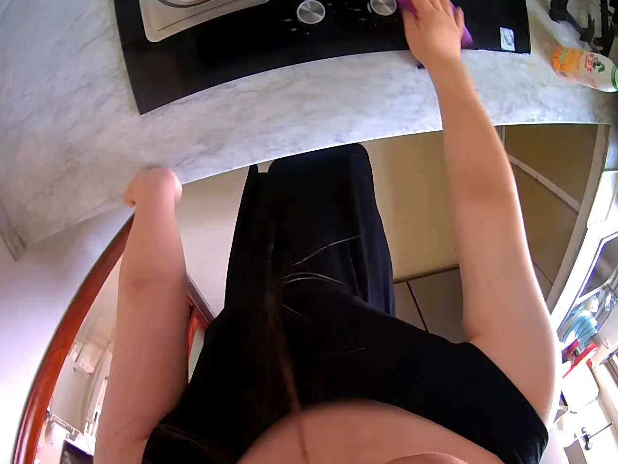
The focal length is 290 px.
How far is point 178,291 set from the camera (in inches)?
12.08

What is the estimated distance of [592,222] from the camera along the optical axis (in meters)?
0.582

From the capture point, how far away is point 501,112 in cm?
42.7

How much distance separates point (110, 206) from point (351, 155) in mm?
670

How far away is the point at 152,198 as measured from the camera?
38.4 centimetres

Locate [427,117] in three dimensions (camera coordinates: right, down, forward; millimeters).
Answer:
(202, -200, 442)

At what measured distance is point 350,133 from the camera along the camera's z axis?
0.453 metres

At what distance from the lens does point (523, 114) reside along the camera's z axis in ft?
1.394

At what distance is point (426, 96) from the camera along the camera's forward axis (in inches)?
16.69

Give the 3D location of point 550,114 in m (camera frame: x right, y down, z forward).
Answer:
(0.514, -0.262, 0.423)

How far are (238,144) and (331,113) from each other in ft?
0.526

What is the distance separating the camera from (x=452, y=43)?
11.94 inches

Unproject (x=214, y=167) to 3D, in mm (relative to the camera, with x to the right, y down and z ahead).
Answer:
(-164, -112, 475)

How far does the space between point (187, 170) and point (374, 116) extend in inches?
13.18

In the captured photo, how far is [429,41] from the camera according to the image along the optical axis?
306 mm
